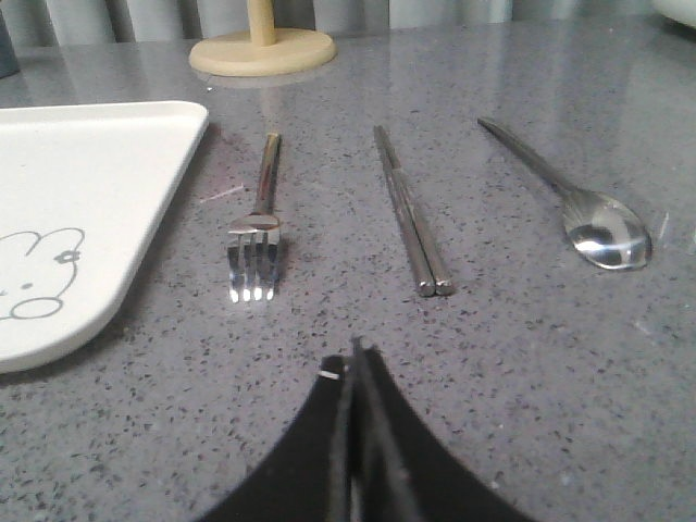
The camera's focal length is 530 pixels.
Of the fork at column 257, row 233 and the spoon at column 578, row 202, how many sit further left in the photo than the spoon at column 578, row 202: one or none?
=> One.
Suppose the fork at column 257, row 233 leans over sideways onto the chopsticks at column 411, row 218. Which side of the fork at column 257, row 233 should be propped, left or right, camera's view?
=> Right.
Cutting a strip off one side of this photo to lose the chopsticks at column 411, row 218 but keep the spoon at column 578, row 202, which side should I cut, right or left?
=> Left.
